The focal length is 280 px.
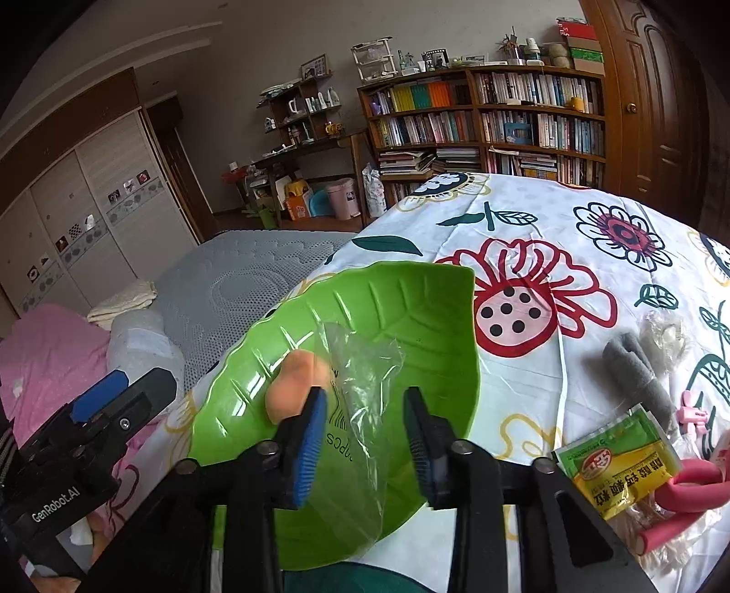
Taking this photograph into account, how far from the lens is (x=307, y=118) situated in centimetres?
193.6

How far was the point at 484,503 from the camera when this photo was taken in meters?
0.05

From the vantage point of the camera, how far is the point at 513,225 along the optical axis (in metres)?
0.29

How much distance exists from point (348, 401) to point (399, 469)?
1.85 inches

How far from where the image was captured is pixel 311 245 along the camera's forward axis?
1162mm

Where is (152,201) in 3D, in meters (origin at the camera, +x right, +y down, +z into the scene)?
(-2.288, -1.266, 2.125)

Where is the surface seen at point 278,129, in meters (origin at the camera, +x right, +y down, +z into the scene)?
(-0.857, -1.847, 2.155)

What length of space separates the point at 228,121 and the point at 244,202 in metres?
1.17

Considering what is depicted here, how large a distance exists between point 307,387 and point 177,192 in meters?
3.31

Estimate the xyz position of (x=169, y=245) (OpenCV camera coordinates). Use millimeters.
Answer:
(-2186, -832, 2454)

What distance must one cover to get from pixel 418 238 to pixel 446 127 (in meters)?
1.69

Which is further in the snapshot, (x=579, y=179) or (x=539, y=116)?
(x=579, y=179)

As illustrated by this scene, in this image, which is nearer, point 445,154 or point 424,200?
point 424,200

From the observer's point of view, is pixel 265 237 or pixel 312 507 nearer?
pixel 312 507

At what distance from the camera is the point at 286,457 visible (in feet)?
0.24

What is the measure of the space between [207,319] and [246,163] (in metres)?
2.83

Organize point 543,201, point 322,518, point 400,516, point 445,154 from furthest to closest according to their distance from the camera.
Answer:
point 445,154 → point 543,201 → point 322,518 → point 400,516

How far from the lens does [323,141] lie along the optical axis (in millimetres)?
1754

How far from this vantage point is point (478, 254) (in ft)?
0.89

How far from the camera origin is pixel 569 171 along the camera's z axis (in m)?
1.16

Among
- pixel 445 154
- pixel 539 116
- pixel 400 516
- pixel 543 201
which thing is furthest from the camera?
pixel 445 154

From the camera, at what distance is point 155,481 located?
171 mm

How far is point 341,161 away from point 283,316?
2.48 meters
